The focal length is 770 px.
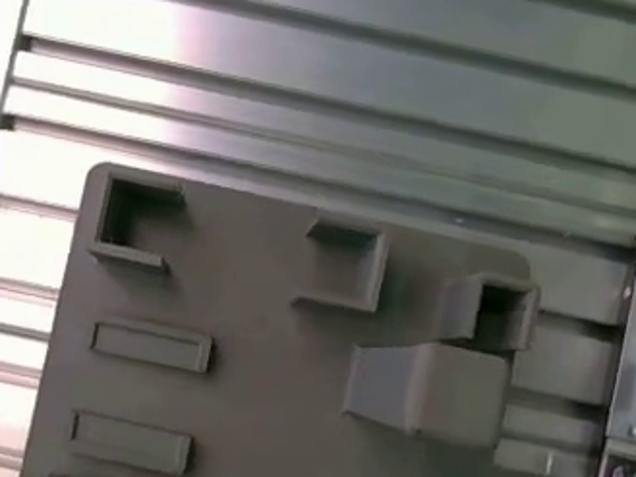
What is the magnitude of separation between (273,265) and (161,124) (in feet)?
0.290

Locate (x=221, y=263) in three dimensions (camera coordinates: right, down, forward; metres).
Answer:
(-0.046, 0.012, 0.362)

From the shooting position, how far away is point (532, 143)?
1.311ft

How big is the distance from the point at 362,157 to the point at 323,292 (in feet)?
0.277

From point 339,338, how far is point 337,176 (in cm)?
7.9

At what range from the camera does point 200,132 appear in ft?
1.238

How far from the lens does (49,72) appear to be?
372mm

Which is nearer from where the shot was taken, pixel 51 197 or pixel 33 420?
pixel 33 420

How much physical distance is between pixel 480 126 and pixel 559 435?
6.15 inches

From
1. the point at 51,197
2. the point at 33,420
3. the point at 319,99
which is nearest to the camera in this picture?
the point at 33,420

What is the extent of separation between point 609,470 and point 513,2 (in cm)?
23.2

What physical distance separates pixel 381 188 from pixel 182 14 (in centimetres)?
13.0

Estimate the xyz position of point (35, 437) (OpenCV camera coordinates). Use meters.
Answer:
(-0.131, 0.092, 0.337)

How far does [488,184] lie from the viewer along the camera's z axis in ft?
1.291

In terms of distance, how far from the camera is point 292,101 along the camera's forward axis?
0.386 meters

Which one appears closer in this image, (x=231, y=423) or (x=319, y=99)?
(x=231, y=423)

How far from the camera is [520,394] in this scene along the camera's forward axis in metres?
0.383

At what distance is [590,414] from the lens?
15.22 inches

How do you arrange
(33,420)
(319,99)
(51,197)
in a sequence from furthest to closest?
(319,99) > (51,197) > (33,420)

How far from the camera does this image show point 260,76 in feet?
1.265

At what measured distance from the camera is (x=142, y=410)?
0.346 meters

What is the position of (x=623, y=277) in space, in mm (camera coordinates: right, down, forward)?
(148, 20, 396)
